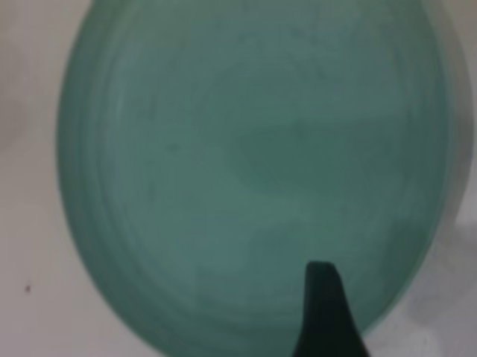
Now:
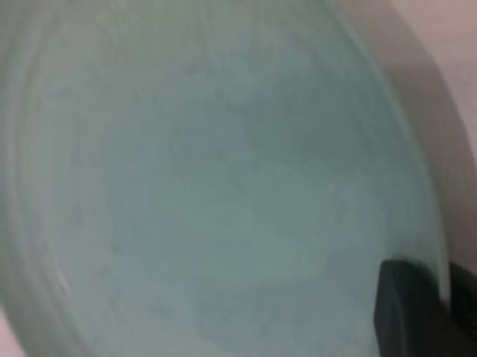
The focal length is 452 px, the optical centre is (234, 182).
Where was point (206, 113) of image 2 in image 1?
[241, 134]
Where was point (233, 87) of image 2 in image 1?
[264, 116]
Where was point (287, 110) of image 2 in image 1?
[304, 134]
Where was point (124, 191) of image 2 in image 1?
[168, 194]
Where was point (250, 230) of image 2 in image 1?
[271, 224]
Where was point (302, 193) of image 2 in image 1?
[313, 195]
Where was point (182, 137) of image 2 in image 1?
[220, 152]
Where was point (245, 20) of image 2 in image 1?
[276, 68]
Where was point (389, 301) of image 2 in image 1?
on the gripper
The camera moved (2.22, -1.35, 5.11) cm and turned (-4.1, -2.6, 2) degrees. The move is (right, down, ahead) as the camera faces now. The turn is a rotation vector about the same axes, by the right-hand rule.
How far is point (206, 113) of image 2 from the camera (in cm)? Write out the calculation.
In image 1: (241, 134)
Lens distortion: small
With the camera's turn undone = (241, 134) rotated by (4.1, 2.6, -2) degrees = (259, 100)
Shift in x = 259 - 206 = 53 px
Pixels from centre = 259 - 234 = 25 px
Depth = (focal length * move right - pixels from centre * move ahead) / shift = (452 * 2.22 - 25 * 5.11) / 53 = (1003.44 - 127.75) / 53 = 875.69 / 53 = 16.5 cm
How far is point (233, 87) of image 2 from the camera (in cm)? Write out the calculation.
In image 1: (264, 116)
Lens distortion: small
With the camera's turn undone = (264, 116) rotated by (4.1, 2.6, -2) degrees = (282, 81)
Shift in x = 282 - 233 = 49 px
Pixels from centre = 282 - 234 = 48 px
Depth = (focal length * move right - pixels from centre * move ahead) / shift = (452 * 2.22 - 48 * 5.11) / 49 = (1003.44 - 245.28) / 49 = 758.16 / 49 = 15.5 cm
